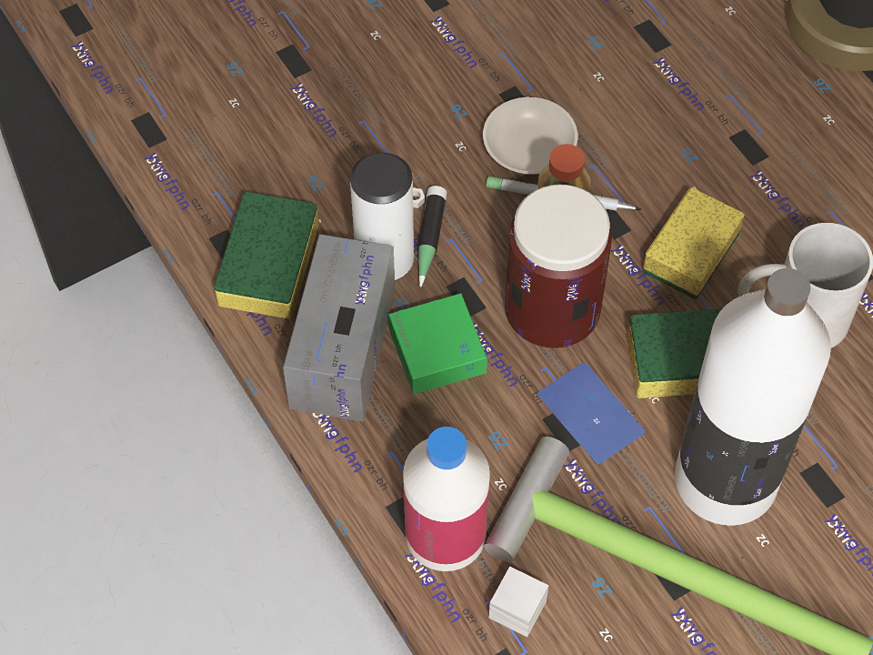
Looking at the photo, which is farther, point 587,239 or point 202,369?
point 202,369

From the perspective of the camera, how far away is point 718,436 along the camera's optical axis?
138.0 centimetres

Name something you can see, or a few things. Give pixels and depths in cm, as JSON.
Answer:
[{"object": "can", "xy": [385, 206], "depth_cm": 150.8}, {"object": "card", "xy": [591, 413], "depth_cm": 155.1}]

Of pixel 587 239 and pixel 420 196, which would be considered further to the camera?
pixel 420 196

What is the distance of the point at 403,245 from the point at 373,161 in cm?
8.9

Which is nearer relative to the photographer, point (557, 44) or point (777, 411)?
point (777, 411)

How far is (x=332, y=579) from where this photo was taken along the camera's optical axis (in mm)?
2327

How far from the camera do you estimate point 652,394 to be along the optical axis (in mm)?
1553

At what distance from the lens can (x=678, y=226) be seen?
1.61m

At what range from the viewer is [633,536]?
4.811 ft

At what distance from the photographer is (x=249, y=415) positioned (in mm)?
2447

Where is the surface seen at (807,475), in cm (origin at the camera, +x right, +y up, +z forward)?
(31.5, -12.6, 152.2)

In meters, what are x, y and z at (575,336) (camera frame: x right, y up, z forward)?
(0.121, -0.008, 1.567)

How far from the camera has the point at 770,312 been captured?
4.142 ft

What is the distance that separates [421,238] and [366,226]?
95mm

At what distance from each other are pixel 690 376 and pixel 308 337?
1.075 feet

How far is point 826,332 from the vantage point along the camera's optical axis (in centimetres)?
131.5

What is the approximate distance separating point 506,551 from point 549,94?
1.604 ft
